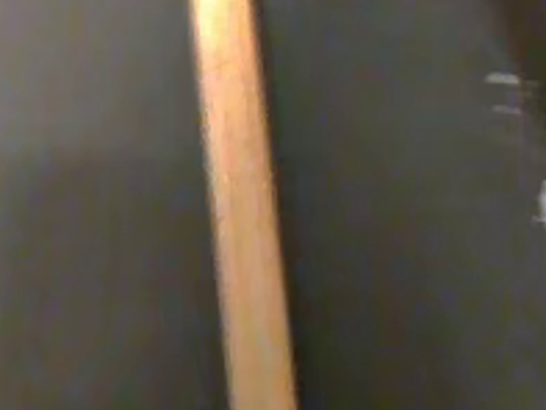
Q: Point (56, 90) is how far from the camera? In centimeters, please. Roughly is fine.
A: 11 centimeters.
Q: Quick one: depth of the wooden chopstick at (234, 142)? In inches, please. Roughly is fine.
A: 4 inches.
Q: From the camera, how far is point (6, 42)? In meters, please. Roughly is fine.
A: 0.11 meters.
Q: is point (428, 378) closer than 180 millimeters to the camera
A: Yes.
